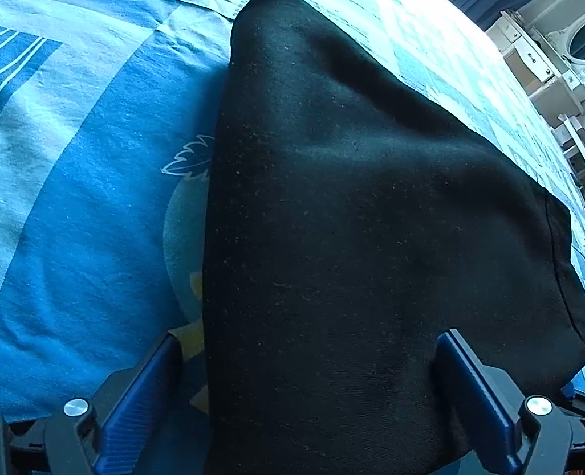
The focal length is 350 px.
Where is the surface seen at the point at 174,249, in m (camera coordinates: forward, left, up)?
(0.127, 0.044, -0.005)

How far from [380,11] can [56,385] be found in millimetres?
580

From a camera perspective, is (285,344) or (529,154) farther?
(529,154)

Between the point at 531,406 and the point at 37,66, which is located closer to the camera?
the point at 531,406

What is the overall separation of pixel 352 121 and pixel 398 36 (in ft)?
1.231

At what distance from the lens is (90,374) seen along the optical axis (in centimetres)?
9.2

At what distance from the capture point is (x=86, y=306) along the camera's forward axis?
0.100 m

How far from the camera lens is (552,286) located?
7.62 inches

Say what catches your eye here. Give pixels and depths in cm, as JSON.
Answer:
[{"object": "black pants", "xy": [356, 226], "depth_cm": 12.0}]

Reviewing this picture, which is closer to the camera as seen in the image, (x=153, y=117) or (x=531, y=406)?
(x=531, y=406)

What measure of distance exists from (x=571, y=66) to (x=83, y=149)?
3188 mm

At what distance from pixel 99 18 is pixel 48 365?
0.193m

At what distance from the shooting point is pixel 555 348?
0.161 metres

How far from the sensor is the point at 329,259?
107 millimetres

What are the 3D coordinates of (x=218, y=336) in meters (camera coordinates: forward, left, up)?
(0.087, 0.019, -0.026)

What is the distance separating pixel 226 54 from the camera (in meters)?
0.201

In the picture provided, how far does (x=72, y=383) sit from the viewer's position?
0.087 m

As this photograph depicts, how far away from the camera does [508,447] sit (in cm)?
5.8
